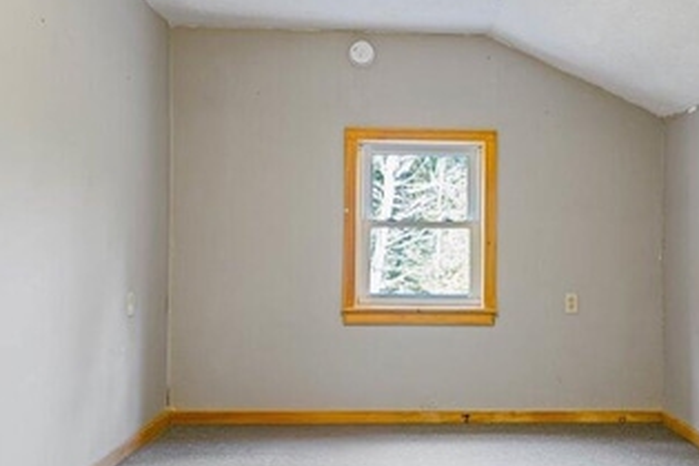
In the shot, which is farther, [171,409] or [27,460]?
[171,409]

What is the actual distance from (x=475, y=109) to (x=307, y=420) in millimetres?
2249

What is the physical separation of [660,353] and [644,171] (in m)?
1.18

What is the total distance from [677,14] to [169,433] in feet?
11.8

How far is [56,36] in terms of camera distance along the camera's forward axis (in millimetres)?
3435

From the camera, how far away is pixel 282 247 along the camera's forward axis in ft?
17.0

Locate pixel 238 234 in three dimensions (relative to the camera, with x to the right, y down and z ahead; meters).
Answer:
(-0.69, 0.01, 5.20)

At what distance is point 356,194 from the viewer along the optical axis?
5.19 meters

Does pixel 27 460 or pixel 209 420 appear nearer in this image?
pixel 27 460

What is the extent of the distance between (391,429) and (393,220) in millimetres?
1316

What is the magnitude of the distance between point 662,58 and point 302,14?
2.06 m

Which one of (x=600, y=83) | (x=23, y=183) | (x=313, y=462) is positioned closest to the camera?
(x=23, y=183)

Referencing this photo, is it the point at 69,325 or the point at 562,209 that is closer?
the point at 69,325

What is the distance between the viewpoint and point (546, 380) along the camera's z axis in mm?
5108

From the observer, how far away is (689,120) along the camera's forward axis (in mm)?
4718

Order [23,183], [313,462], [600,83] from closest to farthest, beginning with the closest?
[23,183]
[313,462]
[600,83]

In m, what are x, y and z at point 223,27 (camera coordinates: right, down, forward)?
(-0.79, -1.29, 5.23)

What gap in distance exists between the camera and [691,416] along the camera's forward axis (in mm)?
4599

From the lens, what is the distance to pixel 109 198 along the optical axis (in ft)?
13.4

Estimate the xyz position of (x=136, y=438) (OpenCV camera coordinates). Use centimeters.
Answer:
(-116, 113, 452)

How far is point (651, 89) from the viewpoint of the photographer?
4722mm

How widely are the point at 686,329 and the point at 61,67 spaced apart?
3.65 m

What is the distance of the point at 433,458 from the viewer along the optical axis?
4.25 meters
